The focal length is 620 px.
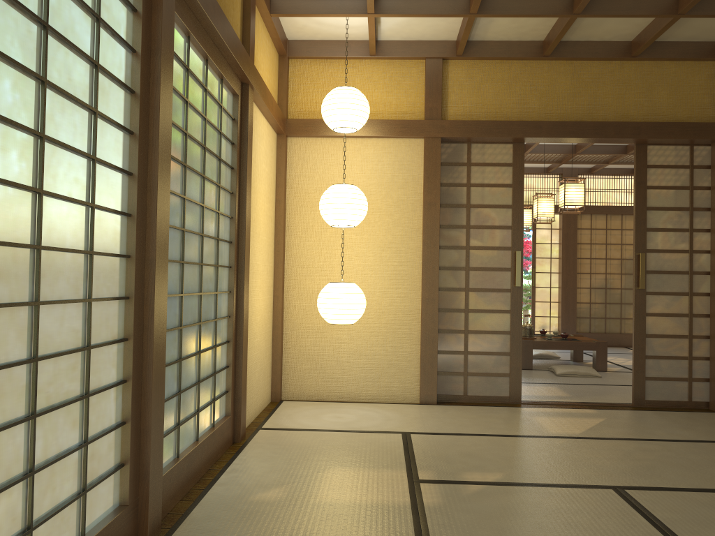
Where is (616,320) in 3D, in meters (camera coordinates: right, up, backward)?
(4.35, -0.88, -10.40)

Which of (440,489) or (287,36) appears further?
(287,36)

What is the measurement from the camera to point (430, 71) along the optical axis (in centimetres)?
519

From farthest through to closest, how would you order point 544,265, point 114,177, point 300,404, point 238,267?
1. point 544,265
2. point 300,404
3. point 238,267
4. point 114,177

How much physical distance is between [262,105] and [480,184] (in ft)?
6.67

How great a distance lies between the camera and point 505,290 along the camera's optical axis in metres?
5.30

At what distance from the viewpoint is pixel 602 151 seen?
887 centimetres

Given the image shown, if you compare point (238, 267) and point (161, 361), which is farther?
point (238, 267)

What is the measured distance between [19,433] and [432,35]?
4.45m

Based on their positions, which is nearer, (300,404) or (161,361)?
(161,361)

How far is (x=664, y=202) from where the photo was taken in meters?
5.27

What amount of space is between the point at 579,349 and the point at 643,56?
3.49 metres

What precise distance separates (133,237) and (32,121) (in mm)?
680

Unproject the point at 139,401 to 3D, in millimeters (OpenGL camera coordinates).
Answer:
(-811, -497, -2301)

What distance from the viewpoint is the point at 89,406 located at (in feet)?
6.48

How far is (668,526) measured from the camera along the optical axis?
2.58 metres

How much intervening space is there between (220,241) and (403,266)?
2059mm

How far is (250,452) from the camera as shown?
357 centimetres

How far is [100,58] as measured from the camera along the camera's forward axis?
200 centimetres

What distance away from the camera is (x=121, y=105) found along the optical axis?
217cm

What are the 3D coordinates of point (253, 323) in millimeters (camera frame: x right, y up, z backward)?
(-736, -391, -4366)

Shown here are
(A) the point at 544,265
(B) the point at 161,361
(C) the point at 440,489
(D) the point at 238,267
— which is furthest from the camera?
(A) the point at 544,265

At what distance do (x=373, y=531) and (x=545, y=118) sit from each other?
388 centimetres
